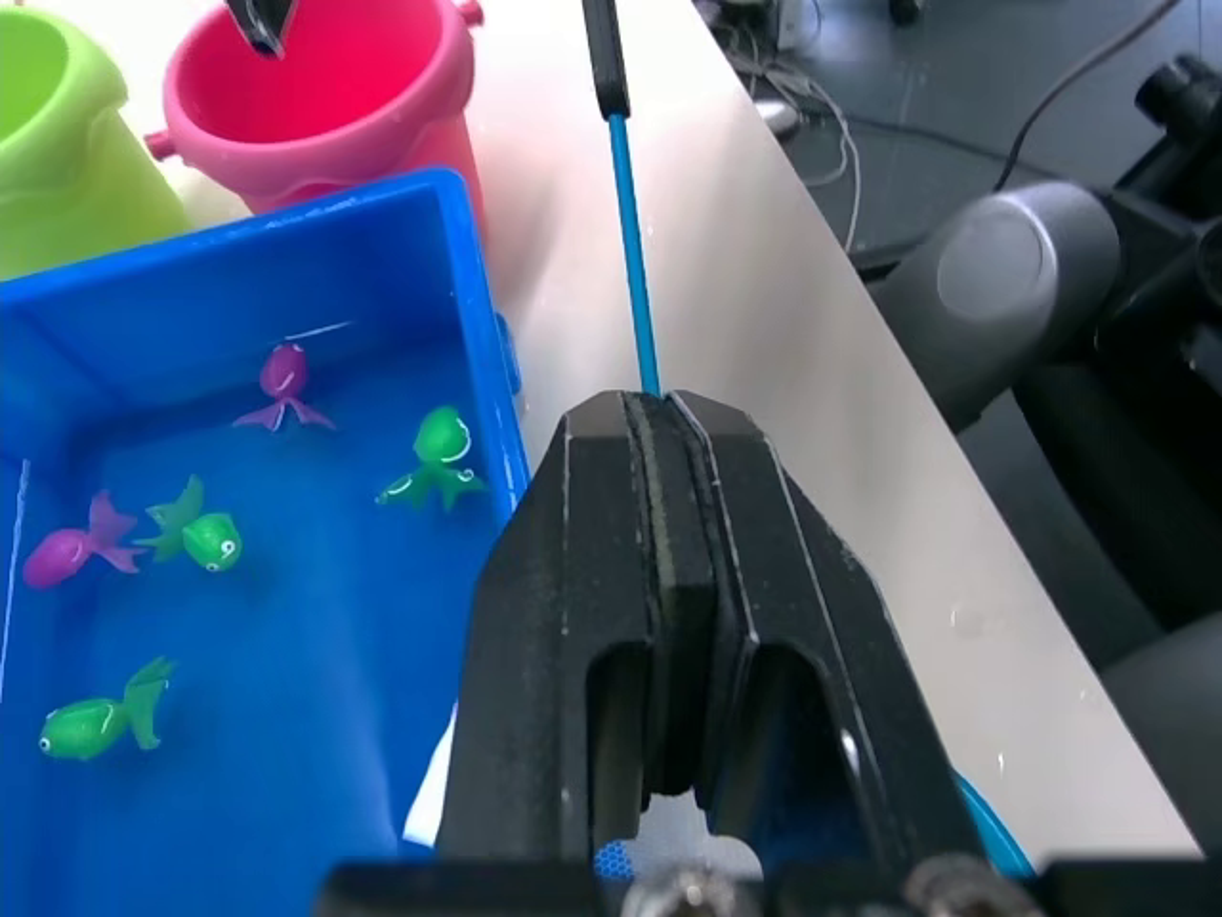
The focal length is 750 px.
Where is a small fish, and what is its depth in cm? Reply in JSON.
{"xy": [287, 371], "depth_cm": 28.2}
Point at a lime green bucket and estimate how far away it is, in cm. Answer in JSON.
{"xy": [83, 190], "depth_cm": 28.8}
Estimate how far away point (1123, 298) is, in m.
0.386
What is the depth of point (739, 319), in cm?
32.7
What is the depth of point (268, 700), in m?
0.241
